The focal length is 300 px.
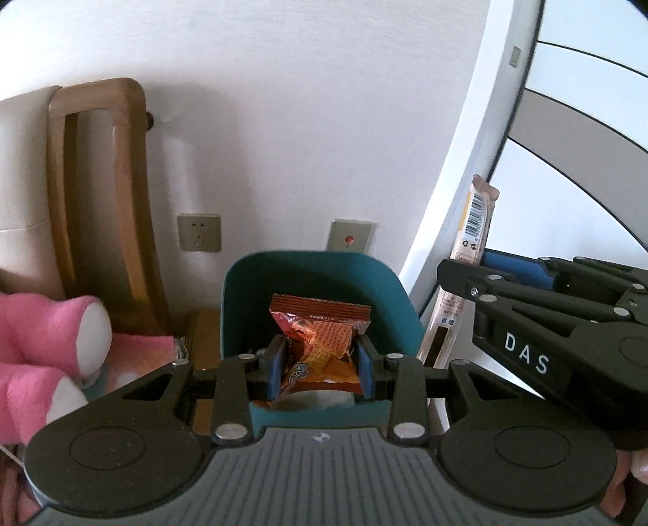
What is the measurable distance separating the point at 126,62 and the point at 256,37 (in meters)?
0.20

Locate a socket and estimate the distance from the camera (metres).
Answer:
(199, 233), 0.523 metres

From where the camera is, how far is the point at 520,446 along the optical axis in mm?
46

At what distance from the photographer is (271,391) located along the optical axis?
3.75 inches

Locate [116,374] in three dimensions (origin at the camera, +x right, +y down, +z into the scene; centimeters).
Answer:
(-38.7, 19.7, 44.8)

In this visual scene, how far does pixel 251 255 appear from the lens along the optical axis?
1.222 feet

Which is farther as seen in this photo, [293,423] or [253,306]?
[253,306]

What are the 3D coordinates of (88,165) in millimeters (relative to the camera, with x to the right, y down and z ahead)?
(-350, -158, 332)

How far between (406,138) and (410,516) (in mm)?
526

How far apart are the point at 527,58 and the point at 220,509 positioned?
59.1cm

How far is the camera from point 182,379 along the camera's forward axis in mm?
80

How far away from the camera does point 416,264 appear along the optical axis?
613mm

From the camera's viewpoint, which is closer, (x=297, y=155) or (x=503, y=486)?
(x=503, y=486)

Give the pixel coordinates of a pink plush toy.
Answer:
(61, 344)

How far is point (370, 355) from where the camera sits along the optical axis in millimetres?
114

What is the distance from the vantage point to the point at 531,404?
2.36 inches

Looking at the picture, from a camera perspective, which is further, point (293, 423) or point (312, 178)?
point (312, 178)

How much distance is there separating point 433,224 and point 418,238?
5.7cm

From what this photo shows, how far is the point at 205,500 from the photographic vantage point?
3.8 cm

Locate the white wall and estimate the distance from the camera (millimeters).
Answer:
(304, 121), 428 millimeters

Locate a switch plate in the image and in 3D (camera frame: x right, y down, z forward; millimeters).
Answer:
[350, 236], at (57, -67, 589)
